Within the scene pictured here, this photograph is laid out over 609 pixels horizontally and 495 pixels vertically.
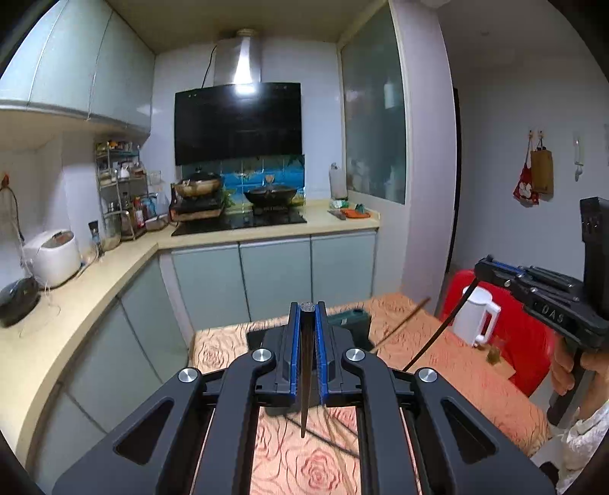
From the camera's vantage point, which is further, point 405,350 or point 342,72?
point 342,72

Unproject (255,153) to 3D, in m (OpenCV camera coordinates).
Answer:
(-0.309, -0.639, 1.399)

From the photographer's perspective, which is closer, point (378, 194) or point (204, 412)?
point (204, 412)

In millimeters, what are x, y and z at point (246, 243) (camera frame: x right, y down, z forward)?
(-283, -48, 1141)

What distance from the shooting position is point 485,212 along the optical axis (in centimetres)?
172.7

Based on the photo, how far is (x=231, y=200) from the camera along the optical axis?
1.577 meters

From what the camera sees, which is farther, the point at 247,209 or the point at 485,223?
the point at 485,223

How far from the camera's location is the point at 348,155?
5.170ft

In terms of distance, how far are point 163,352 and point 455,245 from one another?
2.729 meters

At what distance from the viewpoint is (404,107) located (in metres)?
0.832

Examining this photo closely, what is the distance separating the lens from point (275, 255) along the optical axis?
1.192 metres

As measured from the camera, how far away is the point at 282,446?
29.2cm

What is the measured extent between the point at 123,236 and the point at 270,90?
4.171 ft

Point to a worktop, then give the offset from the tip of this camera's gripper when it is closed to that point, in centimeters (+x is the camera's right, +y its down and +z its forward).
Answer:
[448,366], offset (33.5, 22.7, 29.0)

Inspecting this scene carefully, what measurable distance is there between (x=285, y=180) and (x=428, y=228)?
1.027 m

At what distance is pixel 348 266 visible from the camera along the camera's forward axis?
1.314 m

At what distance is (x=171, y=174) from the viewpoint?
1404mm
